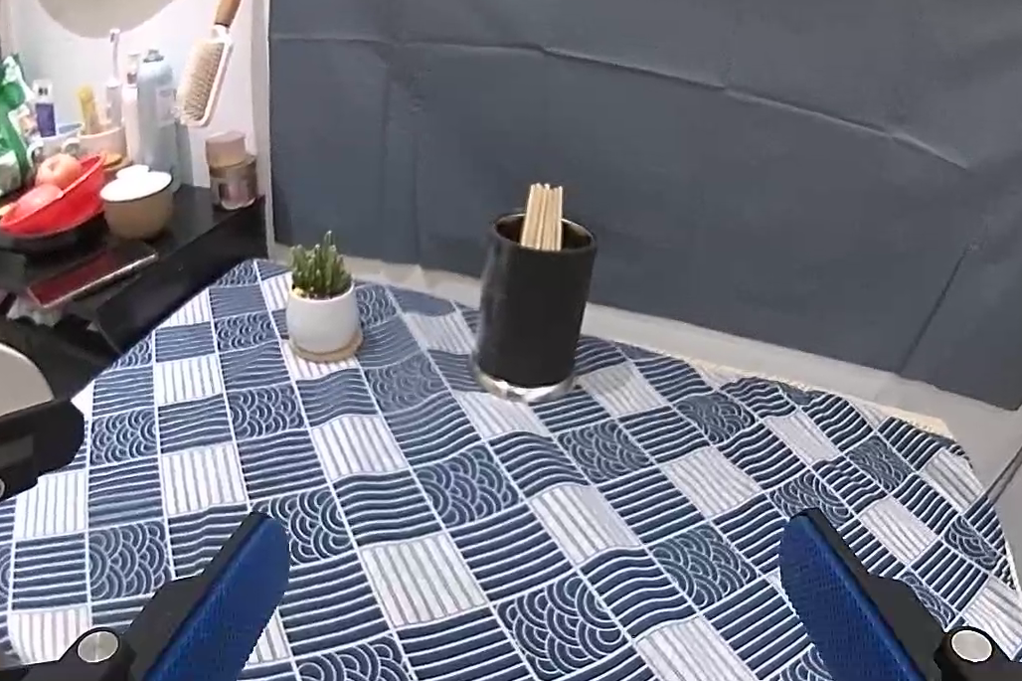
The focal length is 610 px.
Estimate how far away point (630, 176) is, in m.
0.70
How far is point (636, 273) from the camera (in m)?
0.77
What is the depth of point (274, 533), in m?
0.11
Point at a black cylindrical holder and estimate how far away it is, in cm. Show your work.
Location: (536, 292)
Edges: (481, 298), (582, 317)
Span in the image = √((582 − 481)² + (317 − 298)²) = 103 px
True span ≈ 10.1 cm
Distance from the camera = focal length × true span / span in the image = 610 × 10.1 / 103 = 59.8 cm
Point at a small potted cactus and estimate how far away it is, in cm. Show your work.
Location: (320, 310)
Edges: (311, 246), (328, 359)
Span in the image = √((328 − 311)² + (359 − 246)²) = 114 px
True span ≈ 12.0 cm
Distance from the camera = focal length × true span / span in the image = 610 × 12.0 / 114 = 64.2 cm
